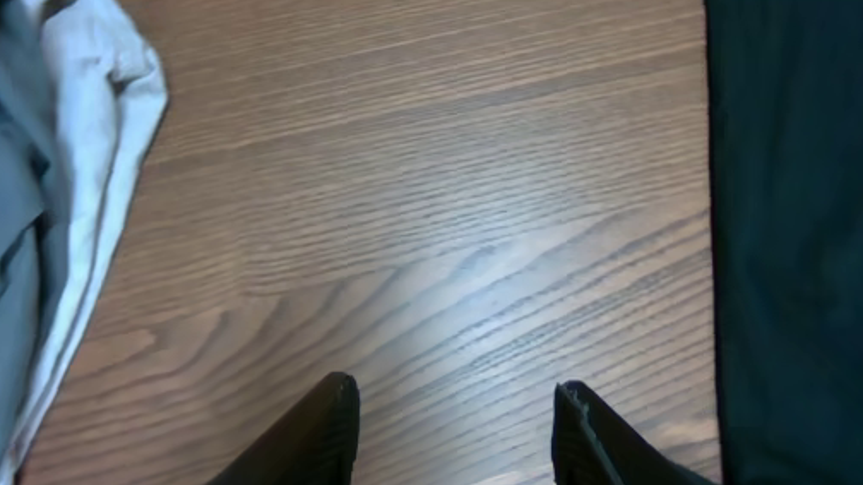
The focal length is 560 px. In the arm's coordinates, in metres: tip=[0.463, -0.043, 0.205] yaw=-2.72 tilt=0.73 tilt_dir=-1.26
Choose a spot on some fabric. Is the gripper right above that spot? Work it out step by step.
Fabric: at (101, 59)
Spot straight below the gripper: (418, 373)
Gap right in the image ~ -0.171 m
Gap up in the image ~ 0.157 m
Image right, in the arm's axes = (cos(yaw), sin(yaw)) = (cos(-2.72), sin(-2.72)) = (-0.912, -0.409)
Image up, in the arm's axes = (-sin(yaw), cos(yaw)) = (0.409, -0.912)
Move = gap right * image right + gap up * image up = -0.171 * (-0.912, -0.409) + 0.157 * (0.409, -0.912) = (0.220, -0.073) m
Goal = tip + move = (0.463, -0.043) + (0.220, -0.073) = (0.683, -0.116) m
Distance to move = sqrt(0.220**2 + (-0.073)**2) = 0.232 m
Lined up (within 0.02 m)? 0.232 >= 0.02, so no
